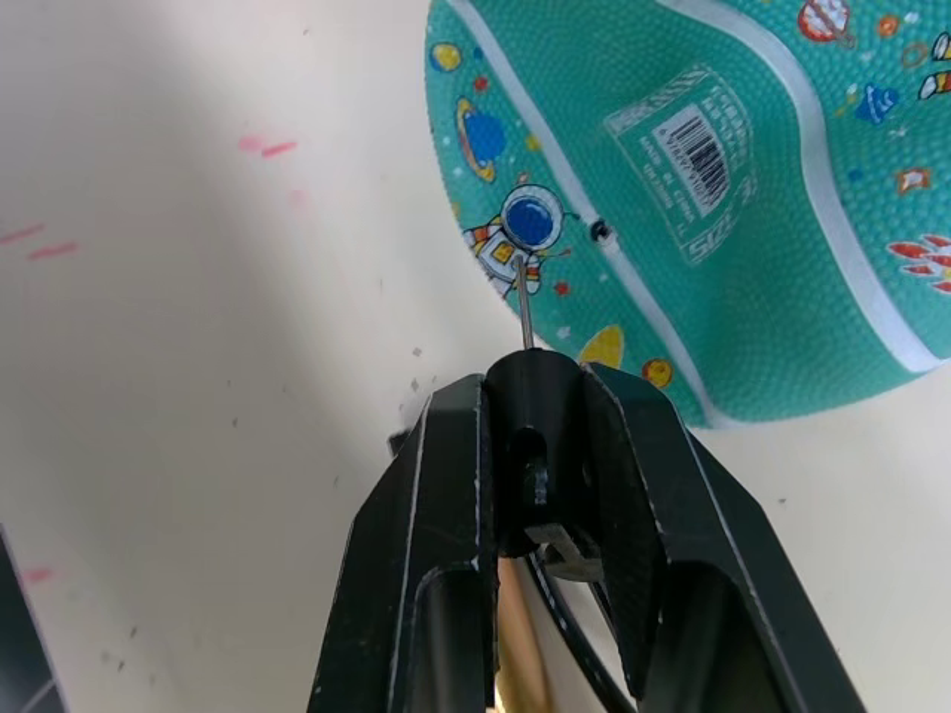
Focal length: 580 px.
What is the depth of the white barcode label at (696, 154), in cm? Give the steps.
Physical span ≈ 2.8 cm
Endpoints: (673, 116), (722, 197)
Span in the image = √((722 - 673)² + (197 - 116)²) = 95 px
Depth = focal length · physical span / span in the image = 580 · 2.8 / 95 = 17.1 cm
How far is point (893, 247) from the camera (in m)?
0.131
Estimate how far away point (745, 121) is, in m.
0.156
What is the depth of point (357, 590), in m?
0.060
